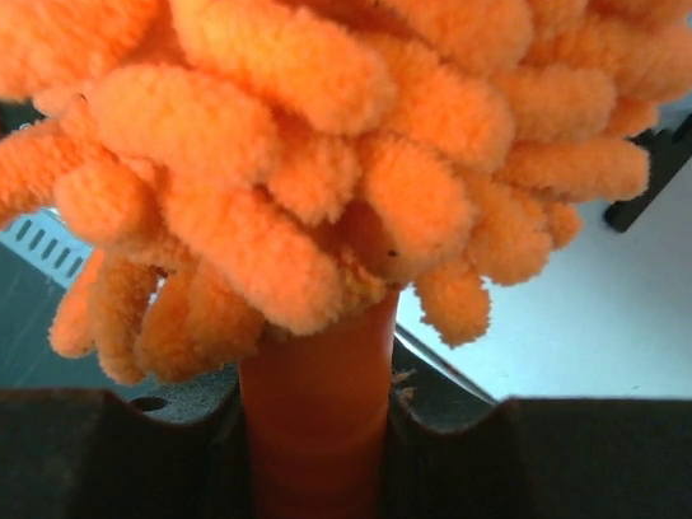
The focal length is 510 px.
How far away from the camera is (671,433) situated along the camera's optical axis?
0.115 feet

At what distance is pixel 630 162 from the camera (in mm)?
68

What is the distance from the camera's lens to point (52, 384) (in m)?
0.38

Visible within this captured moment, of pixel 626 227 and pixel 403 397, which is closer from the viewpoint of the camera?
pixel 403 397

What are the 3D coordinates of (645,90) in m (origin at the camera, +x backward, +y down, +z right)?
(-0.062, -0.020, 0.036)

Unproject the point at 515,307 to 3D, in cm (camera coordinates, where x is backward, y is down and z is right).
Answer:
(-39.4, 3.7, 13.1)

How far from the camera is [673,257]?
0.39 m

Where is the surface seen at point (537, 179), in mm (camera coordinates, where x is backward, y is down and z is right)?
(-65, -10, 24)

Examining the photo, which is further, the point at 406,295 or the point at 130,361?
the point at 406,295

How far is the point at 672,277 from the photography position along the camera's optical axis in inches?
15.63

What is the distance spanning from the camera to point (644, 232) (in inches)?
15.23

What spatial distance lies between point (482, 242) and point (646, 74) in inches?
1.06

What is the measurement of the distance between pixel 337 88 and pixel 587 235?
382 millimetres

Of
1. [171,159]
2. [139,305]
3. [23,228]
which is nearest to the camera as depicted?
[171,159]

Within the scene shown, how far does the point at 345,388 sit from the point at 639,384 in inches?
16.61

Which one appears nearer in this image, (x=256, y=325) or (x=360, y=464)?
(x=256, y=325)

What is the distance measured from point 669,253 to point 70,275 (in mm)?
453

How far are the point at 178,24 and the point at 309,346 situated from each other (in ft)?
0.14

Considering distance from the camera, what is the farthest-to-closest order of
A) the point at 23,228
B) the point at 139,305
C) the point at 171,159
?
the point at 23,228, the point at 139,305, the point at 171,159

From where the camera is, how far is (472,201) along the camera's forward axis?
62mm

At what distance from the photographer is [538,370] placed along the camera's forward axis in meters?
0.41

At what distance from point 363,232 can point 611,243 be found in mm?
382

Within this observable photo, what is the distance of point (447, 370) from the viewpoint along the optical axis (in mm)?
402
